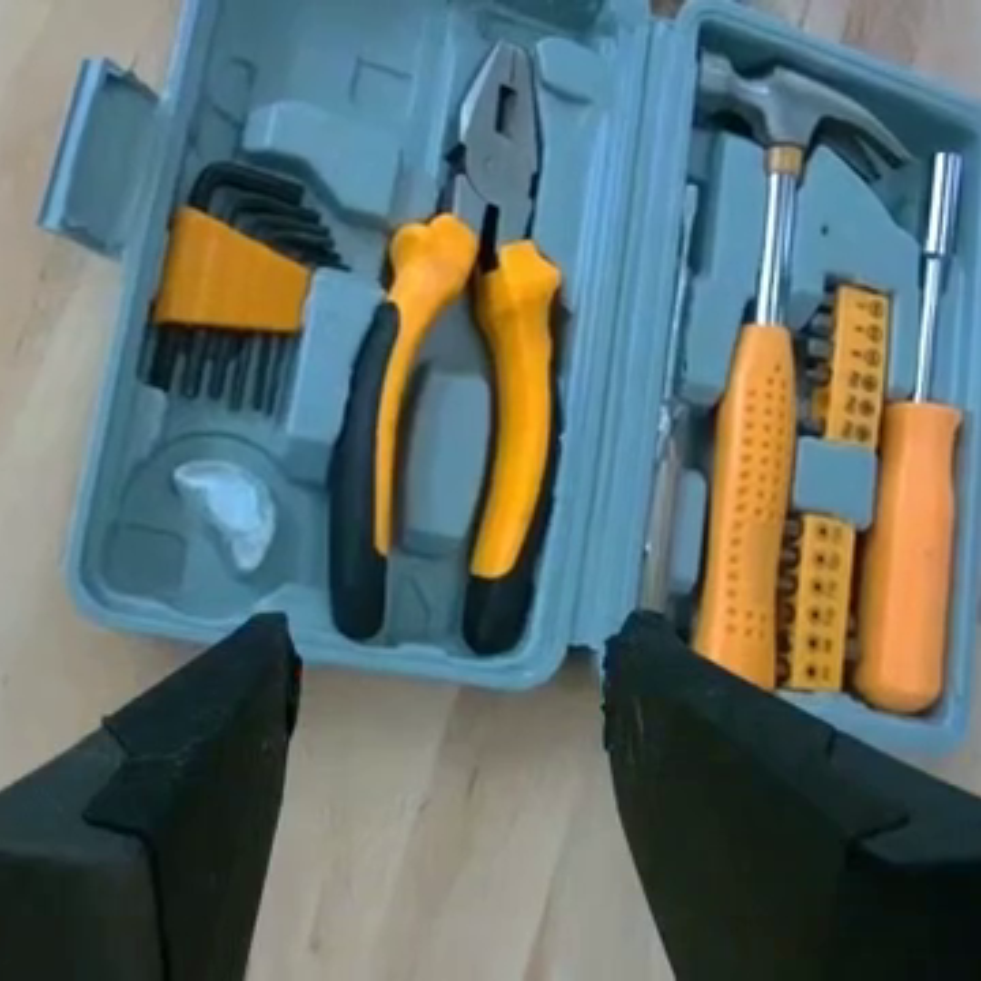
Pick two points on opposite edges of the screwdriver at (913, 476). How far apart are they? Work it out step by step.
Physical span ≈ 17.5 cm
Endpoints: (896, 712), (937, 153)
Span in pixels = √((937 - 896)² + (712 - 153)²) = 561 px
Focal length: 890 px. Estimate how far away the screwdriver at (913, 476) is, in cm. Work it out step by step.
Distance = focal length × physical span / span in pixels = 890 × 17.5 / 561 = 27.8 cm
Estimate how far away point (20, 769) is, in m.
0.211
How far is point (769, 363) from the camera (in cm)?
24.8
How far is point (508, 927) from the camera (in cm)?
23.7
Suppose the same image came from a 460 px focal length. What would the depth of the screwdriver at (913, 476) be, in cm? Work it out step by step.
Distance = focal length × physical span / span in pixels = 460 × 17.5 / 561 = 14.3 cm
